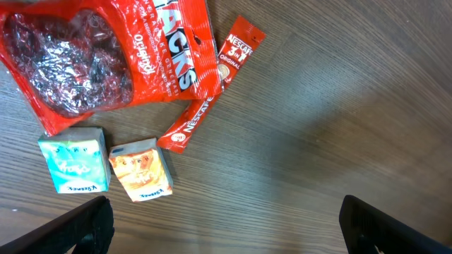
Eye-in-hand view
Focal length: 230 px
1. Camera's-eye view: which sideways move, left or right, would carry the gripper clear of the teal tissue pack near x=74, y=150?
right
2. Relative to the red snack bag near x=99, y=55, is steering to the right a move toward or away from it?
away from
